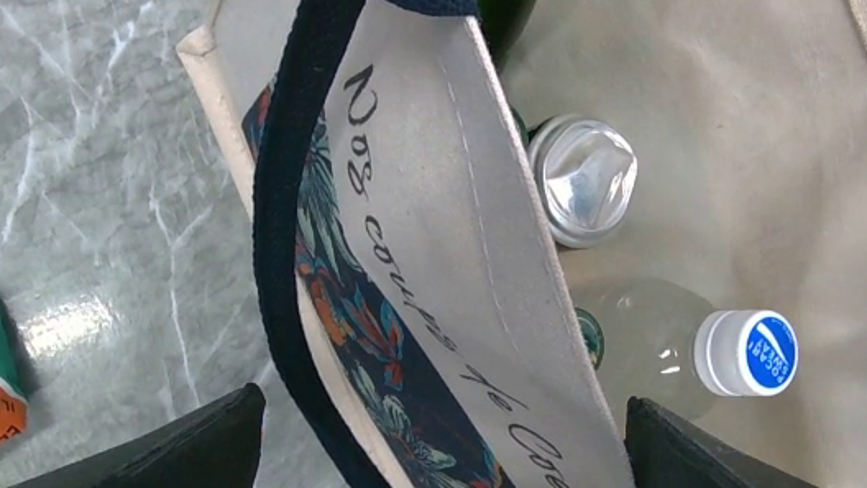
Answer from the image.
sideways offset of the bag at (807, 117) from fingertips: Right: 13.3 cm.
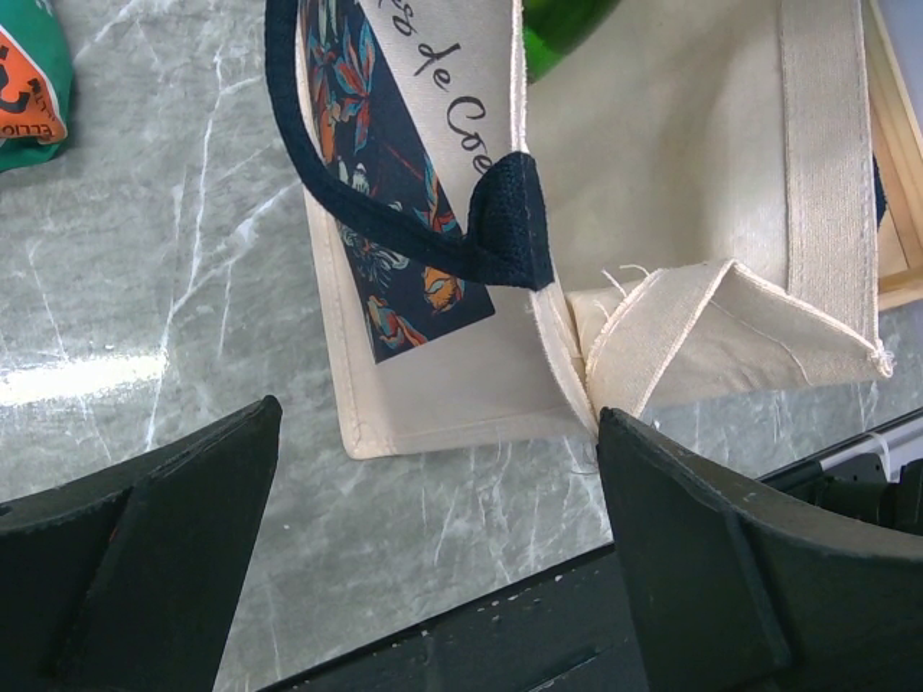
sideways offset of the bag at (700, 133) from fingertips: Right: 11.6 cm.
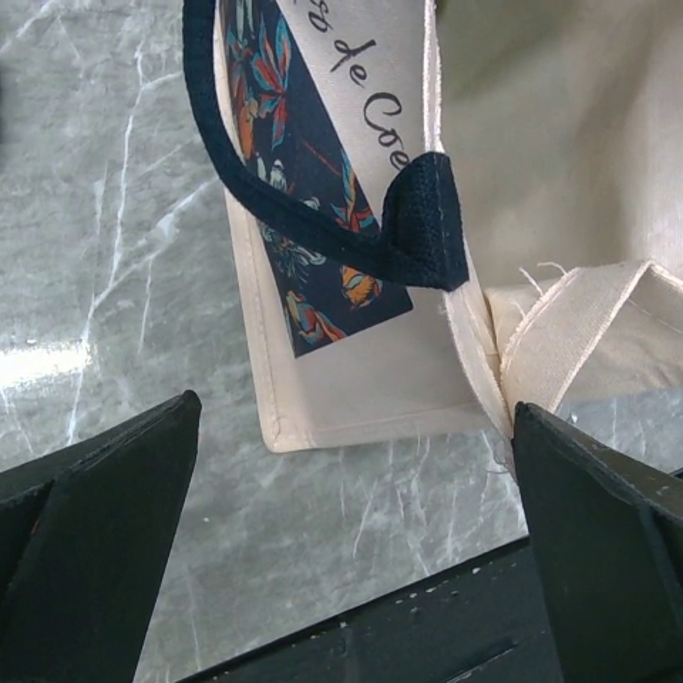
sideways offset of the navy handle at (417, 249) from fingertips: Right: 1.6 cm.
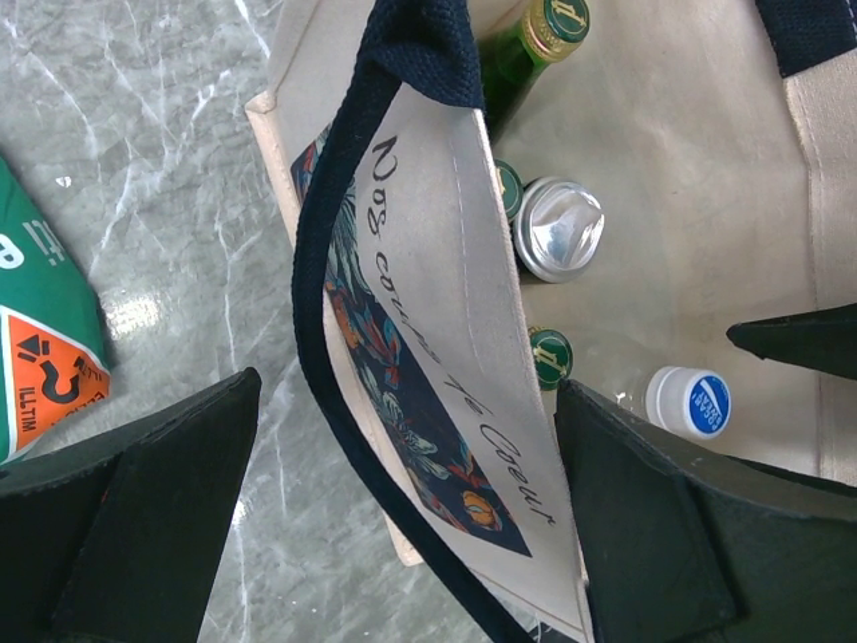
sideways offset of the navy strap at (418, 40) from fingertips: Right: 0.3 cm.
